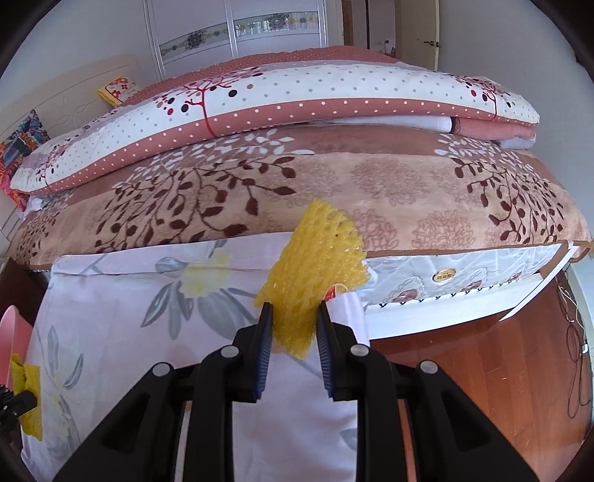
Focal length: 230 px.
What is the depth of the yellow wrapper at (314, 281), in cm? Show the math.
True size ~ 8.0 cm
Edges: (278, 344), (350, 220)
Size in the image = sqrt((350 - 278)**2 + (344 - 220)**2) = 143 px
Depth = focal length * true size / size in the image = 230 * 8.0 / 143 = 12.9 cm
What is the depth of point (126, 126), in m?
0.342
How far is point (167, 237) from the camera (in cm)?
25.9
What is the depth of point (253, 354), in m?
0.079
